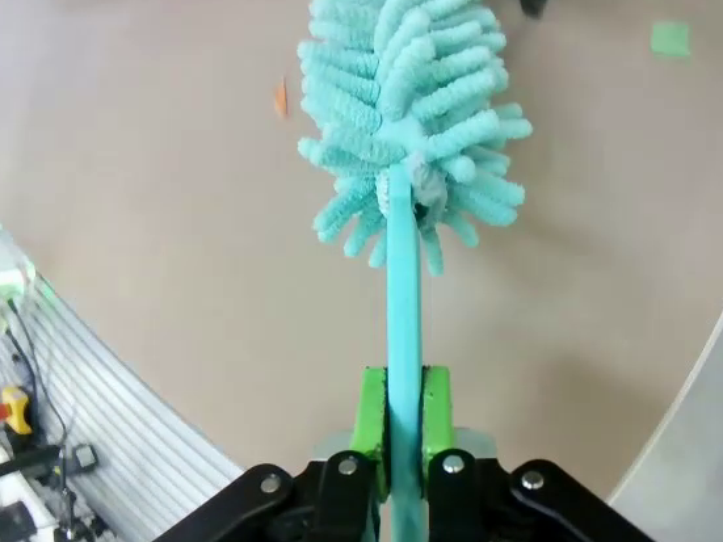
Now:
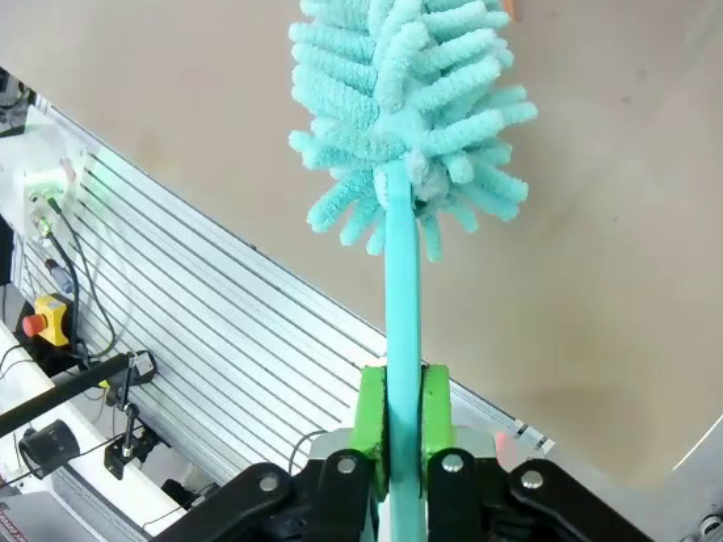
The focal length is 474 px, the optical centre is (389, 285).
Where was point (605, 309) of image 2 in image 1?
hidden
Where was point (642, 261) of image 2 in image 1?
[454, 303]
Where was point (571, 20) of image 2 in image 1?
hidden
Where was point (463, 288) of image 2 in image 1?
[273, 331]
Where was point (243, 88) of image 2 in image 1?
[120, 145]
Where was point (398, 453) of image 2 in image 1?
moved
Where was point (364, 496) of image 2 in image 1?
on the gripper
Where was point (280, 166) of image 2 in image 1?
[140, 214]
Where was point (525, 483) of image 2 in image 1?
on the gripper
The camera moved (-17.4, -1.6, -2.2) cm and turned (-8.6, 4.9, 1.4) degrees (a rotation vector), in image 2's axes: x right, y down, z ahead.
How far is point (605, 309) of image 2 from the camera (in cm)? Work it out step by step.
In image 1: hidden, so can't triangulate
Depth ≈ 33.6 cm
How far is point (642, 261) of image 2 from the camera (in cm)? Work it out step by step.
In image 1: (454, 303)
Lens distortion: too large to triangulate
Depth ≈ 32.1 cm
